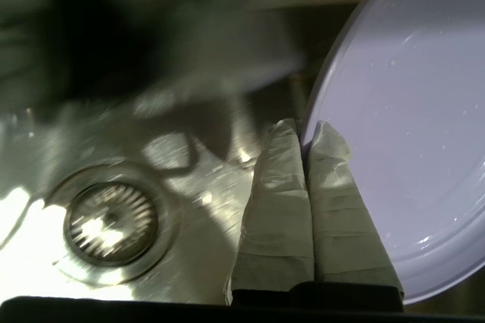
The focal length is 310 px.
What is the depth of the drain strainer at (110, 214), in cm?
29.9
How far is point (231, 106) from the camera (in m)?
0.350
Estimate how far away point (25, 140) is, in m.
0.261
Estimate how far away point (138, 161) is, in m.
0.306
